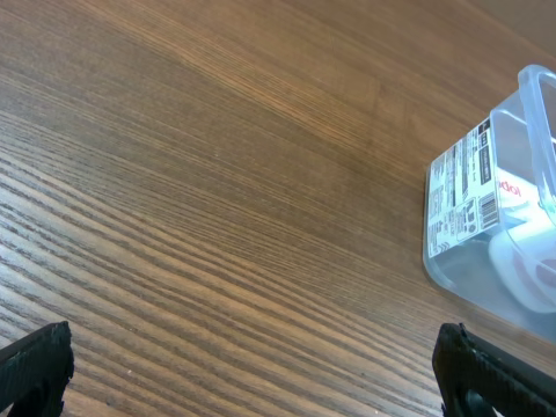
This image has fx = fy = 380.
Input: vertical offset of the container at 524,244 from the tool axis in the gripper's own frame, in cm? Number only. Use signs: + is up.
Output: -3.3
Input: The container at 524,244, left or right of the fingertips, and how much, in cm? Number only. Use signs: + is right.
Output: +14.3
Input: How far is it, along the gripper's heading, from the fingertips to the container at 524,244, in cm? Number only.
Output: 10.0
